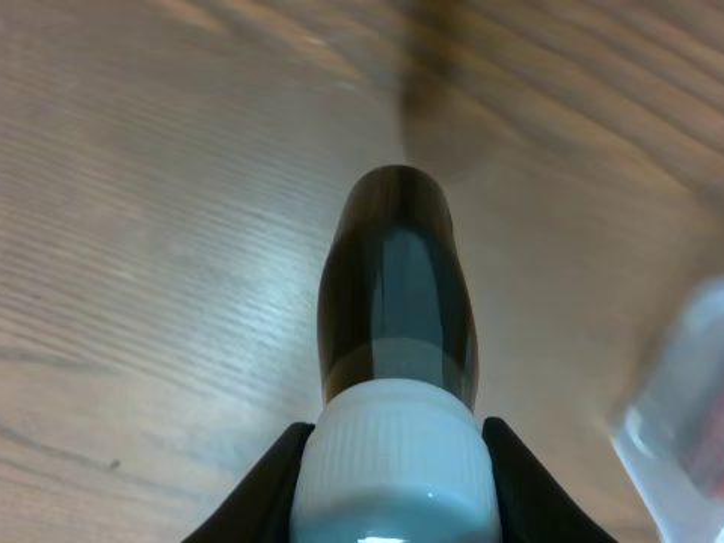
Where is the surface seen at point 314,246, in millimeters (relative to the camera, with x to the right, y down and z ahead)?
(-23, -12, 239)

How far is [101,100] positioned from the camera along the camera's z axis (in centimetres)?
22.0

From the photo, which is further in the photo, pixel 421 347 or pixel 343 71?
pixel 343 71

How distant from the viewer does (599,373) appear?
25.6 cm

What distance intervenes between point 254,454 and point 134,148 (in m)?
0.176

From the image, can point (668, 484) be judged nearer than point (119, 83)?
No

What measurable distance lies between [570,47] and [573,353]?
0.489 feet

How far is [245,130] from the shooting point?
222mm

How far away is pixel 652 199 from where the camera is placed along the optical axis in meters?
0.224

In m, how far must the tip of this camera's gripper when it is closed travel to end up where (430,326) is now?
0.026

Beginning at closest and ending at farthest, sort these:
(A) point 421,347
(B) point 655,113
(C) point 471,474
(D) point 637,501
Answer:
(C) point 471,474, (A) point 421,347, (B) point 655,113, (D) point 637,501

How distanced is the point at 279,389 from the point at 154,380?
0.223 feet

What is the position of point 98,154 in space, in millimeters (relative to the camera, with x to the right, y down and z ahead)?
(-120, -54, 229)

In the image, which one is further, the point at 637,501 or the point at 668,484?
the point at 637,501

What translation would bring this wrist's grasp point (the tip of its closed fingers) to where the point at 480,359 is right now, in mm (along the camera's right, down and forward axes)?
(60, 13, 161)

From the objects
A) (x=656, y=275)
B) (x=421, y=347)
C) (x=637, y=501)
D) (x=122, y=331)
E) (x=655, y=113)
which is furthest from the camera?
(x=637, y=501)

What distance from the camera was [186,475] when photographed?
0.291 metres

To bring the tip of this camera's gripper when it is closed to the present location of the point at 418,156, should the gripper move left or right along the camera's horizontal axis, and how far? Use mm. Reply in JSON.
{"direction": "right", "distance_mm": 23}

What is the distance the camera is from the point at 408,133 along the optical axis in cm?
21.9

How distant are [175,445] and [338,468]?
0.251 metres

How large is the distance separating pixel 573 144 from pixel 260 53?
144 millimetres

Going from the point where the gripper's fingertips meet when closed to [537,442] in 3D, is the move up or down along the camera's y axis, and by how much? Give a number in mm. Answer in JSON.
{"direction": "down", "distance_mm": 63}

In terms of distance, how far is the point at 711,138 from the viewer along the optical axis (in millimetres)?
213

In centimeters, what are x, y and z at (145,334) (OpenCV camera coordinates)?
(-11.3, 3.3, 25.9)

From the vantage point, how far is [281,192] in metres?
0.231

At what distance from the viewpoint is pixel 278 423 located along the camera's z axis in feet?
0.903

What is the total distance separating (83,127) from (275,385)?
0.155m
